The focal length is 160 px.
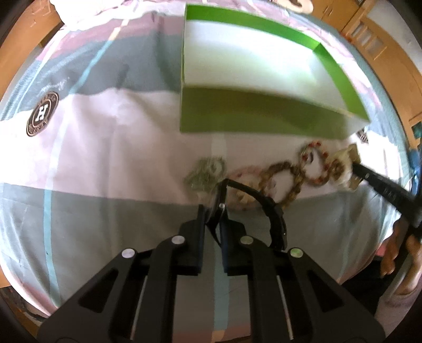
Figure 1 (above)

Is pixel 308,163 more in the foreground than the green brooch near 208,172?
No.

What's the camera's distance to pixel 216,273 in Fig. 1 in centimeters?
Its depth is about 13.2 cm.

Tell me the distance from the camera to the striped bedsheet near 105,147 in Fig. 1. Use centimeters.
Maybe 14.5 cm.

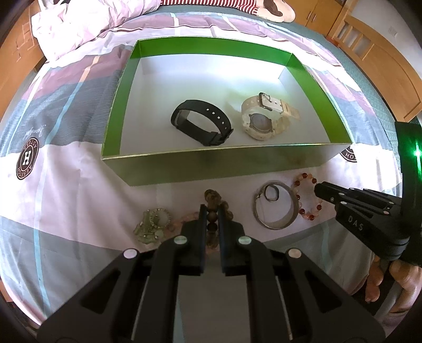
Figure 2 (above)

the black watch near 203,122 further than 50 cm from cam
No.

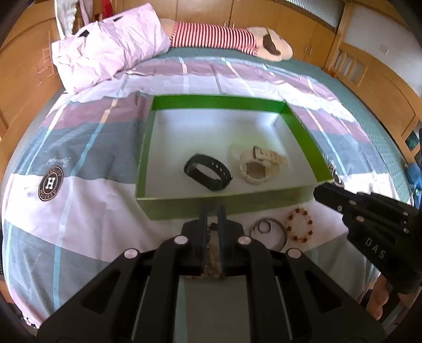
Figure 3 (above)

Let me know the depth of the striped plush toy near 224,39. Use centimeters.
Looks like 75.2 cm.

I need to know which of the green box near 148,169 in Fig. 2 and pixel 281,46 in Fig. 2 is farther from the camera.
Pixel 281,46 in Fig. 2 is the more distant one.

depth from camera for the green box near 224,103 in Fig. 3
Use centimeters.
It's roughly 30.1 cm from the lens.

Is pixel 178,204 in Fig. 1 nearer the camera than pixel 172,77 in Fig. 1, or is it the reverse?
Pixel 178,204 in Fig. 1 is nearer.

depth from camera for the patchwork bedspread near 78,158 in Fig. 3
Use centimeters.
The depth is 24.8 cm.

